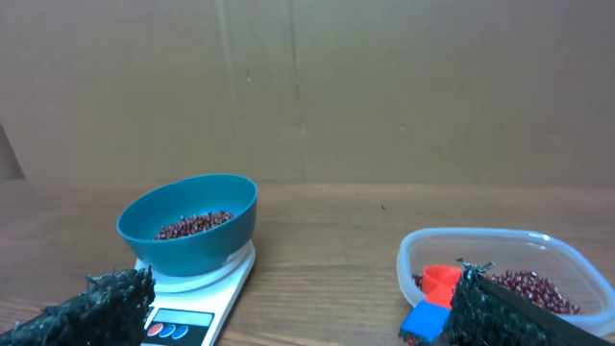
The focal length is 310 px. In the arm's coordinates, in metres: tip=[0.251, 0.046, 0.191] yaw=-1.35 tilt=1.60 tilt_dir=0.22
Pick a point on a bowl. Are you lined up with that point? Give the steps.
Bowl: pixel (196, 244)
Spot straight below the gripper: below the image
Gap right in the image: about -0.124 m
Gap up in the image: about 0.192 m
Image right, in the arm's axes = (cos(yaw), sin(yaw)) = (cos(-1.35), sin(-1.35)) = (0.219, -0.976)
Image up, in the arm's axes = (-sin(yaw), cos(yaw)) = (0.976, 0.219)
Move = gap right * image right + gap up * image up = -0.124 * (0.219, -0.976) + 0.192 * (0.976, 0.219) = (0.160, 0.163) m
New position = tip + move = (0.251, 0.046) + (0.160, 0.163) = (0.411, 0.209) m
Length of the move = sqrt(0.160^2 + 0.163^2) = 0.228 m
Lined up (within 0.02 m)? 0.228 >= 0.02, so no
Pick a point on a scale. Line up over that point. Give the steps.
Scale: pixel (226, 287)
Spot straight below the gripper: below the image
Gap right in the image: about -0.109 m
Gap up in the image: about 0.201 m
Image right, in the arm's axes = (cos(yaw), sin(yaw)) = (cos(-1.35), sin(-1.35)) = (0.219, -0.976)
Image up, in the arm's axes = (-sin(yaw), cos(yaw)) = (0.976, 0.219)
Move = gap right * image right + gap up * image up = -0.109 * (0.219, -0.976) + 0.201 * (0.976, 0.219) = (0.172, 0.150) m
New position = tip + move = (0.251, 0.046) + (0.172, 0.150) = (0.423, 0.196) m
Length of the move = sqrt(0.172^2 + 0.150^2) = 0.228 m
Lined up before moving (within 0.02 m)? 0.228 >= 0.02, so no
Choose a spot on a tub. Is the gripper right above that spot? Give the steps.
Tub: pixel (500, 244)
Spot straight below the gripper: below the image
Gap right in the image: about 0.188 m
Gap up in the image: about 0.192 m
Image right, in the arm's axes = (cos(yaw), sin(yaw)) = (cos(-1.35), sin(-1.35)) = (0.219, -0.976)
Image up, in the arm's axes = (-sin(yaw), cos(yaw)) = (0.976, 0.219)
Move = gap right * image right + gap up * image up = 0.188 * (0.219, -0.976) + 0.192 * (0.976, 0.219) = (0.229, -0.141) m
New position = tip + move = (0.251, 0.046) + (0.229, -0.141) = (0.480, -0.095) m
Length of the move = sqrt(0.229^2 + (-0.141)^2) = 0.269 m
Lined up (within 0.02 m)? 0.269 >= 0.02, so no
